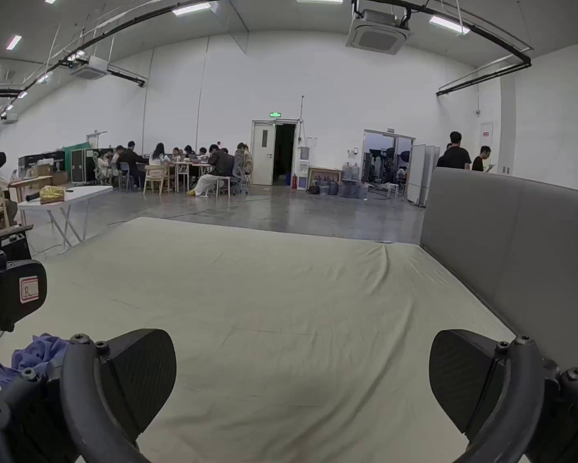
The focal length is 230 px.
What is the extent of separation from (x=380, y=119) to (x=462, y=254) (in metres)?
6.675

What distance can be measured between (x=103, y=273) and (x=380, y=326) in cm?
104.9

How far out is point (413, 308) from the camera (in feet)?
2.315

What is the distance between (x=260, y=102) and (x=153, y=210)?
15.751 ft

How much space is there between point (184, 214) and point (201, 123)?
4.685 meters

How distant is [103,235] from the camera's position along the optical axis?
43.31 inches

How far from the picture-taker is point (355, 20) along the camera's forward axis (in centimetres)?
250.1

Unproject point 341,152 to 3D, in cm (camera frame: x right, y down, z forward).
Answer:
(159.7, -241.1, 659.3)

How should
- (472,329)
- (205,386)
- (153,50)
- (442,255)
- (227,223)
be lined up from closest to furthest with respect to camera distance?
(205,386), (472,329), (442,255), (227,223), (153,50)

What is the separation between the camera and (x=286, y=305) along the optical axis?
726 mm

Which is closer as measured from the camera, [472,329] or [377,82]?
[472,329]

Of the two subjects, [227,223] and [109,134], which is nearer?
[227,223]

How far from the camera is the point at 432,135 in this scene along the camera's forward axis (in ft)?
19.737

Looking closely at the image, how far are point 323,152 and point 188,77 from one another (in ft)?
17.524

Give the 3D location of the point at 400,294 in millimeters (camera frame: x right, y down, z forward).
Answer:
(423, 244, 790)

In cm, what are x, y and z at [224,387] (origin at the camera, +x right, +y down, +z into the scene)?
(-14.1, 33.4, 41.1)

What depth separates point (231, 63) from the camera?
601.4 centimetres

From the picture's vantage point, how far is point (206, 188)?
192.10 inches

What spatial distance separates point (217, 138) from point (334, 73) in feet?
13.894

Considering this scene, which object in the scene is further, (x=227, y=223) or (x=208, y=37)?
(x=208, y=37)

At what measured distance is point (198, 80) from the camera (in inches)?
245.75

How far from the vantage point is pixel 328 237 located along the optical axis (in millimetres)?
1380

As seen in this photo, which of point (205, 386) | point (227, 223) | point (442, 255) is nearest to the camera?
point (205, 386)
